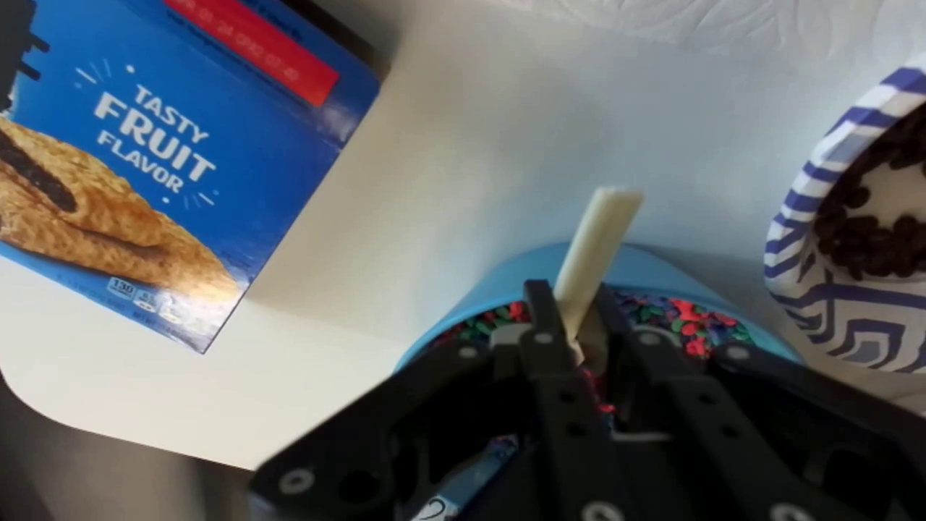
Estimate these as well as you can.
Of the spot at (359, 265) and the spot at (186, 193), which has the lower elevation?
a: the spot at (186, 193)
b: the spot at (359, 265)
b
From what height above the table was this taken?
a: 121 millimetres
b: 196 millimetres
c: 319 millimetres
b
